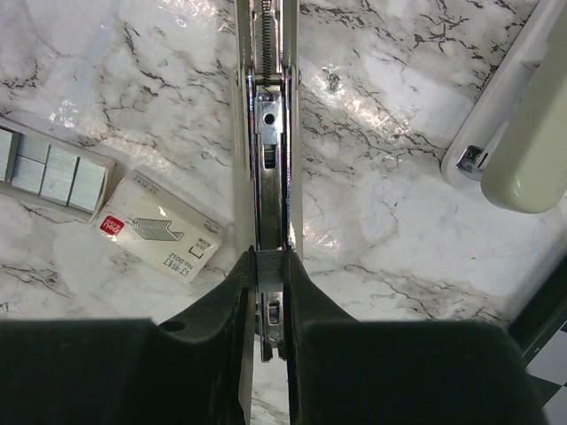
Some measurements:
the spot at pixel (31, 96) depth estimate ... 15 cm
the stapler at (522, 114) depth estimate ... 14 cm
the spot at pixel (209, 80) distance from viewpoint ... 16 cm
